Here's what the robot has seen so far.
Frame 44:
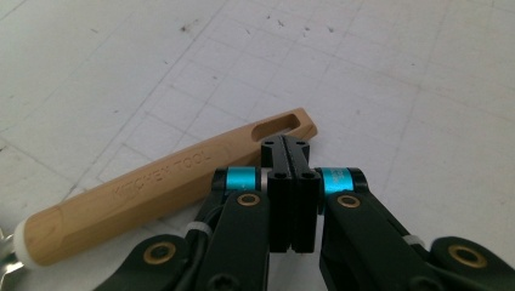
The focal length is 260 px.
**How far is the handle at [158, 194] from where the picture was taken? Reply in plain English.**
Depth: 10.1 centimeters.

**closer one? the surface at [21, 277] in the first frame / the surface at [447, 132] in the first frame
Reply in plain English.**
It's the surface at [21, 277] in the first frame.

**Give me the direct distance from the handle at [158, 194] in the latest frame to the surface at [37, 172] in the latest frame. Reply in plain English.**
Close to 7.0 centimeters.

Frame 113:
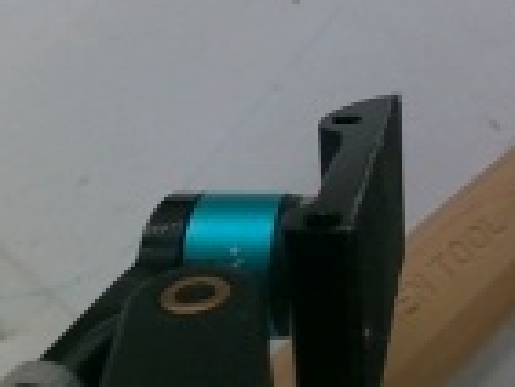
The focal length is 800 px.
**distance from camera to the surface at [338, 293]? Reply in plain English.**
The camera is 7.6 centimeters from the surface at [338, 293].

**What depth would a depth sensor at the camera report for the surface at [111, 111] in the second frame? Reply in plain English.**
The depth is 18.1 centimeters.

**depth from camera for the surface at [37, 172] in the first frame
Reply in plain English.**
The camera is 12.3 centimeters from the surface at [37, 172] in the first frame.

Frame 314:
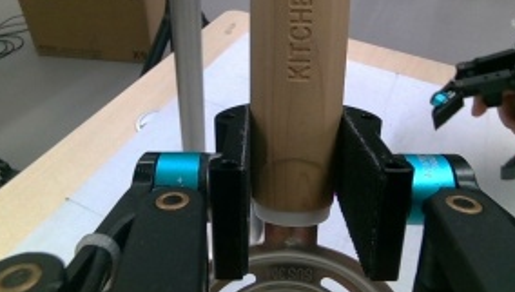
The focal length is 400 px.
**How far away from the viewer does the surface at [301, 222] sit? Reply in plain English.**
It's roughly 9.7 centimeters from the lens.

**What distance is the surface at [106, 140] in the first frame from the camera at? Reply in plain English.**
12.9 centimeters, roughly.

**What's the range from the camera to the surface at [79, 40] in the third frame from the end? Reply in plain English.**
Close to 16.0 centimeters.

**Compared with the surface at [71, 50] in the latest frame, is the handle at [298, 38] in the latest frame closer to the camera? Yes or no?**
Yes

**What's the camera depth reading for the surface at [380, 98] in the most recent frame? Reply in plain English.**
Roughly 54.1 centimeters from the viewpoint.

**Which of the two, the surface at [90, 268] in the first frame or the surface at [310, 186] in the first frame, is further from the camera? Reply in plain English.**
The surface at [90, 268] in the first frame.

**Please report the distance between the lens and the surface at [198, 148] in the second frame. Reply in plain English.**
Depth: 17.2 centimeters.

